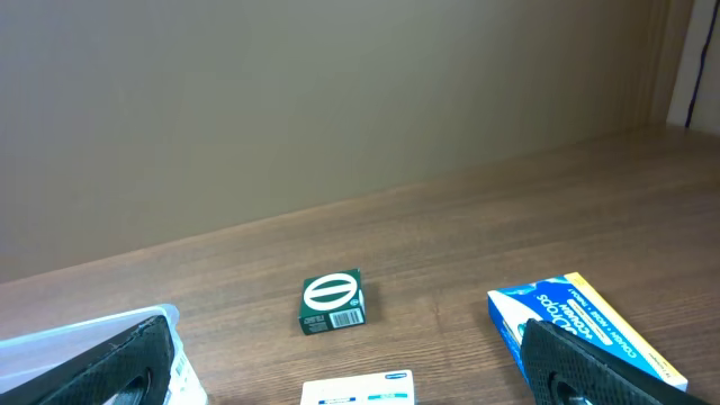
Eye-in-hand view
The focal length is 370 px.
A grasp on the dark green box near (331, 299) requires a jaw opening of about 0.065 metres.
